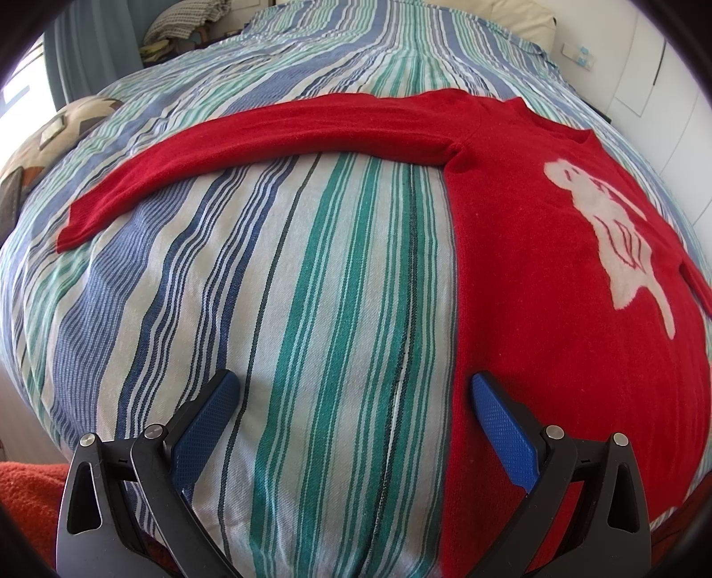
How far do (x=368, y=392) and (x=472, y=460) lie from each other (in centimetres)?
4.9

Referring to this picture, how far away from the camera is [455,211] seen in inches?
5.58

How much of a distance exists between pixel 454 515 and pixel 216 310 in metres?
0.126

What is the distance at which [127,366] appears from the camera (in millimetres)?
90

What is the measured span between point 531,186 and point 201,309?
0.220 metres

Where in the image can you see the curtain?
(93,48)

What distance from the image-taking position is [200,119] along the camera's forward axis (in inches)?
8.08

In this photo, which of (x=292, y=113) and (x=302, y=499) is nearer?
(x=302, y=499)

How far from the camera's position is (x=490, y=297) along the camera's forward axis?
11.3 cm

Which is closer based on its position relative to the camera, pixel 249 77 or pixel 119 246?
pixel 119 246

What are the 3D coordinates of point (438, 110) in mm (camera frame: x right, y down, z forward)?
(83, -179, 213)

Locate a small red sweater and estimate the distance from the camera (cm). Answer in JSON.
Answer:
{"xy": [548, 284], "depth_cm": 11.6}

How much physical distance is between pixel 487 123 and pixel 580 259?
0.169 m

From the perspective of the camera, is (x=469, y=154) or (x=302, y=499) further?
(x=469, y=154)

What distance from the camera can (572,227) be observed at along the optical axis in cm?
13.8

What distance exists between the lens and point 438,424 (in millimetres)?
89

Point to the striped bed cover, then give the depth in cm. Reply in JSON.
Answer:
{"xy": [311, 311], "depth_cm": 10.9}

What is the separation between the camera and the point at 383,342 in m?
0.103

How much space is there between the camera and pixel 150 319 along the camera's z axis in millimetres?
101

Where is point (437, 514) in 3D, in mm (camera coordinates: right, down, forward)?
(31, 80, 74)
